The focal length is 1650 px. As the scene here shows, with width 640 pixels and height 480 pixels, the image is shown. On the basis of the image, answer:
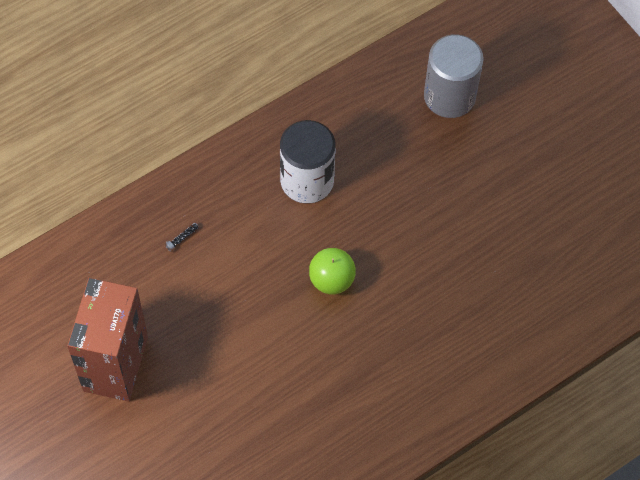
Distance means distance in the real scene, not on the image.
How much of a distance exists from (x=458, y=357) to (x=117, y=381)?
0.449m

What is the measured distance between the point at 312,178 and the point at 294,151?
4.6cm

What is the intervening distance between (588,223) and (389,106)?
1.068 feet

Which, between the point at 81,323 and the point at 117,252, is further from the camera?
the point at 117,252

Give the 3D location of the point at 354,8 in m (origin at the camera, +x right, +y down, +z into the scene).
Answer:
(0.065, -0.439, 3.136)

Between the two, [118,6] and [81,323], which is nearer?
[81,323]

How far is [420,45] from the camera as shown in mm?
2382

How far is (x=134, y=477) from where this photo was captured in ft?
6.907

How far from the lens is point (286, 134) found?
2.193 meters

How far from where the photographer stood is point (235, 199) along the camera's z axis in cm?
227.4

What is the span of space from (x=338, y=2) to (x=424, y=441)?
1.240 m

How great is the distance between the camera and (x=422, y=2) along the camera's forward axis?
314.4 centimetres

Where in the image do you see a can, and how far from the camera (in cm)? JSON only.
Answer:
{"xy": [453, 75], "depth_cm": 223.4}

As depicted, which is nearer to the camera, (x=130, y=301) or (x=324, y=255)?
(x=130, y=301)

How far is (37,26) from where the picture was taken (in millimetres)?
3111

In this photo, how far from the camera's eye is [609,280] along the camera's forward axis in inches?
87.78

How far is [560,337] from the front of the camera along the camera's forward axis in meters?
2.194

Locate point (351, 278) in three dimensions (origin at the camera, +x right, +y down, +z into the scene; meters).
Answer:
(0.042, 0.051, 2.184)
